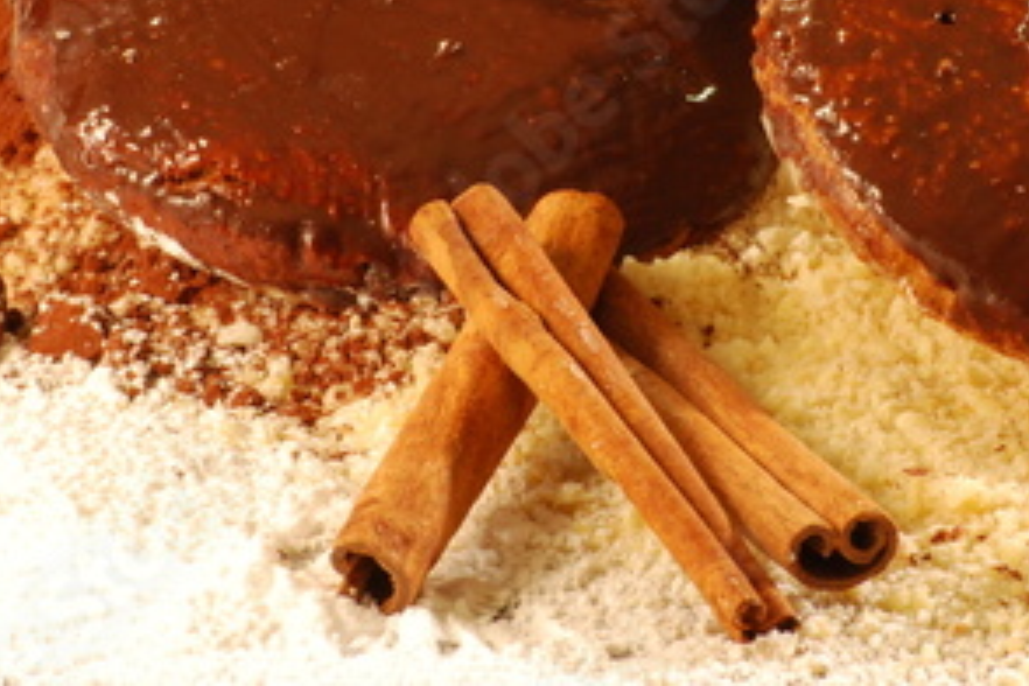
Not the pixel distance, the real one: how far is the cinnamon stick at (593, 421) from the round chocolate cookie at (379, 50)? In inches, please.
Close to 2.6 inches.
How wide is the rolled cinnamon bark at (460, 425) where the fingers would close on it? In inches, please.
About 0.4 inches, judging by the image.
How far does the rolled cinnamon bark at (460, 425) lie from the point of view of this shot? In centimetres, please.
34.3 centimetres.
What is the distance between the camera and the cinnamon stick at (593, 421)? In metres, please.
I'd estimate 0.337 metres.
